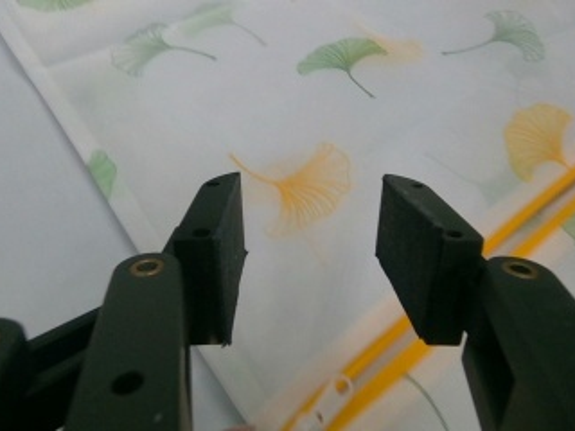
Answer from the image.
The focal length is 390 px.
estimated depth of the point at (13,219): 6.5 inches
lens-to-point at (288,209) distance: 6.9 inches
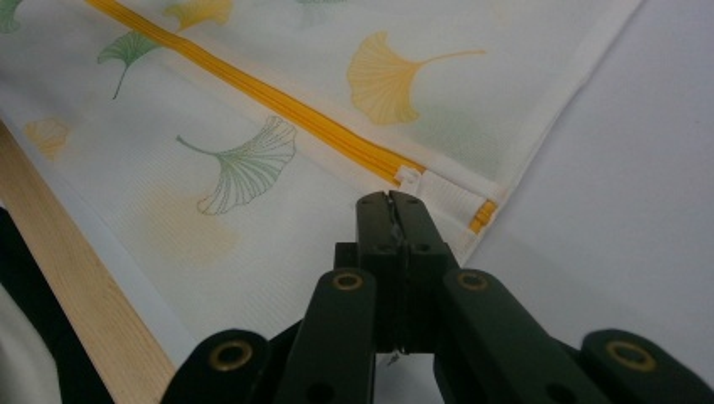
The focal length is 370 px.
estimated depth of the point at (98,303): 6.7 inches
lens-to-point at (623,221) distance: 4.6 inches
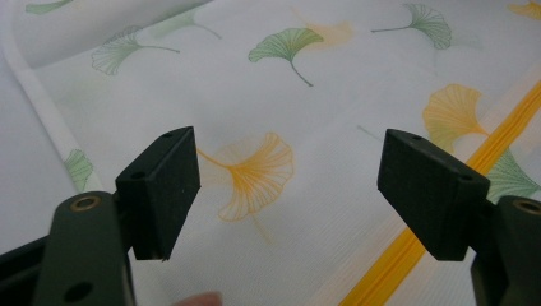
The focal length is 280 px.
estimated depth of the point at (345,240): 5.0 inches
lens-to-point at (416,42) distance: 7.8 inches
